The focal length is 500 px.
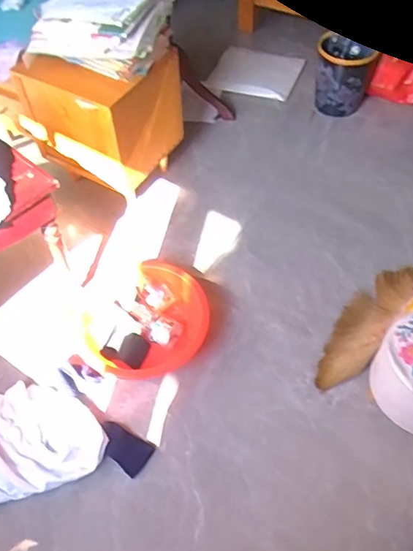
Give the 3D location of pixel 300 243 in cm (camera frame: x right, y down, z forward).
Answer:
(31.0, -10.4, 166.1)

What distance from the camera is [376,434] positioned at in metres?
1.290

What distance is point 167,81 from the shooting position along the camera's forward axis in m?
1.554

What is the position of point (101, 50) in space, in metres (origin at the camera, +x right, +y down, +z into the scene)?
(-0.295, -0.629, 1.406)

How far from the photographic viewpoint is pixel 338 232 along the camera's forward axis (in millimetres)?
1697

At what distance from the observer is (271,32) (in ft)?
7.694

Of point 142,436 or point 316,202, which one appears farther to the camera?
point 316,202

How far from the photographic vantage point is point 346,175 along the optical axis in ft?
6.211

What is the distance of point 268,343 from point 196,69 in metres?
1.411

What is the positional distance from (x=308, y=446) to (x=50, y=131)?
4.105ft

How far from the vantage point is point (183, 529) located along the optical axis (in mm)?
1147

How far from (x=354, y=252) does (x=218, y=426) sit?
0.724 m

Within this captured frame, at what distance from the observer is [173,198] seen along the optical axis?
1.790m

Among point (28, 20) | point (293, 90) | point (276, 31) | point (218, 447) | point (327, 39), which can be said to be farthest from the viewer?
point (276, 31)

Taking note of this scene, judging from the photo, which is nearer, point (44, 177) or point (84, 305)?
point (44, 177)

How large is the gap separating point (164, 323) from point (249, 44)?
1563mm

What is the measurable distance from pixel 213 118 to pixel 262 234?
0.607 m

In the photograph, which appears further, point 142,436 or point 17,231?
point 142,436

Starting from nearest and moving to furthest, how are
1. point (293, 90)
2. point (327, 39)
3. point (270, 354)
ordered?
1. point (270, 354)
2. point (327, 39)
3. point (293, 90)

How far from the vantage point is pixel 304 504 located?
118.5 centimetres

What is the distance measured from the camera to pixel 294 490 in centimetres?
120.6

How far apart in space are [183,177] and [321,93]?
629 mm

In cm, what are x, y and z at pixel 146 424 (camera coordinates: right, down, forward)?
(-15.9, 39.7, 130.7)
